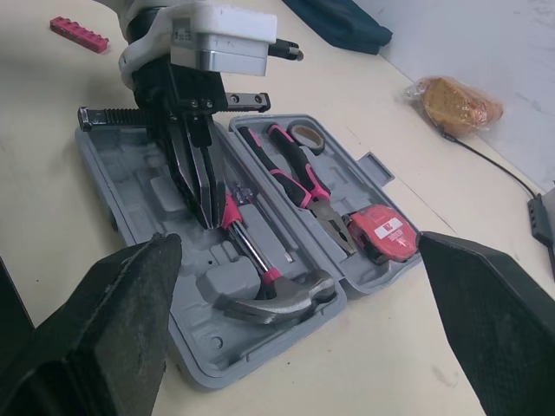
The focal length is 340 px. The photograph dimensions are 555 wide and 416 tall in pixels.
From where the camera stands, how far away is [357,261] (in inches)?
10.66

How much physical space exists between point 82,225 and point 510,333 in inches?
8.59

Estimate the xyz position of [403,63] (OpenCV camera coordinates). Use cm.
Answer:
(27.4, -32.0, 73.1)

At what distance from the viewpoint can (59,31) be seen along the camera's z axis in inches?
12.59

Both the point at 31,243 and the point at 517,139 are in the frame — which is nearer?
the point at 31,243

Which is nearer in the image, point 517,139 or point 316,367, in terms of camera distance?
point 316,367

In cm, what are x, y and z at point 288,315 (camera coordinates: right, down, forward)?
(0.7, 6.1, 20.2)

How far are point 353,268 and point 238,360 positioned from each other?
0.405ft

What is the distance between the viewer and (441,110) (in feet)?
1.880

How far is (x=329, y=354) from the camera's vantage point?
22.1cm

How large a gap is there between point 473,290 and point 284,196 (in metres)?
0.206

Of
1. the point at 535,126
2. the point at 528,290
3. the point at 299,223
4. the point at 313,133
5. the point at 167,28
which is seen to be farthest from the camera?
the point at 535,126

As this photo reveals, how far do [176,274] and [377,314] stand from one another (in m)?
0.199

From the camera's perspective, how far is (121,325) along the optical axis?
6.0 centimetres

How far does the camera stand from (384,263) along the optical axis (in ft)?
0.910

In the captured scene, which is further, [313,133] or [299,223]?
[313,133]

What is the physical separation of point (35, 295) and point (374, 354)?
20.8cm

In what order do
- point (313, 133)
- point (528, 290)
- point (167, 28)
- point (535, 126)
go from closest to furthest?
1. point (528, 290)
2. point (167, 28)
3. point (313, 133)
4. point (535, 126)

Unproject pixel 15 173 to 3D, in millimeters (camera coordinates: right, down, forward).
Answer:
(-164, -24, 212)

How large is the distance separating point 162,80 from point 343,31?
551 millimetres

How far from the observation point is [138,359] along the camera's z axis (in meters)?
0.067

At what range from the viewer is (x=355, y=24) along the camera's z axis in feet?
2.096

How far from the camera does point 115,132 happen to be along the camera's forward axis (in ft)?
0.803
